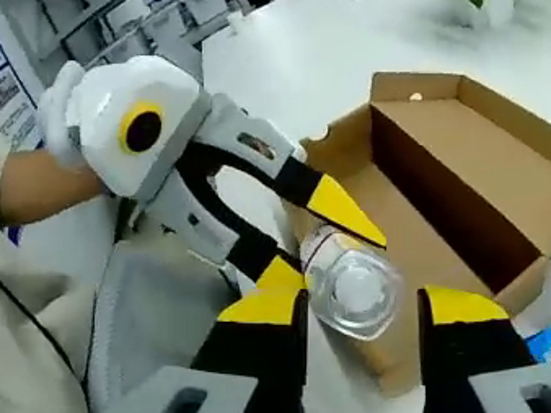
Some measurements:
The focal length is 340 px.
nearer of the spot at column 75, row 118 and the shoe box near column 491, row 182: the spot at column 75, row 118
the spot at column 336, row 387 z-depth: 0.303 m
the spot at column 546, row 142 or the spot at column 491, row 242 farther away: the spot at column 546, row 142
